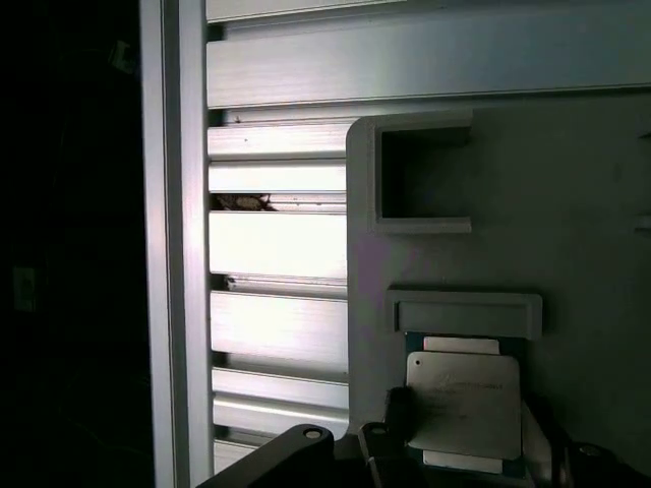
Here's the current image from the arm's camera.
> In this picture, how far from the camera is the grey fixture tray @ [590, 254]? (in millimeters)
150 mm or so.
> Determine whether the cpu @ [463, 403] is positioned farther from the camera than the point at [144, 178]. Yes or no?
No.
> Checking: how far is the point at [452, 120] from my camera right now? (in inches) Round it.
I'd say 5 in.
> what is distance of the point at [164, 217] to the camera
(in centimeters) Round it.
Close to 19 cm.
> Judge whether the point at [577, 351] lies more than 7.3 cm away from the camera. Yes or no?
Yes.
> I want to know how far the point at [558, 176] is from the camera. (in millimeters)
Looks like 150 mm.
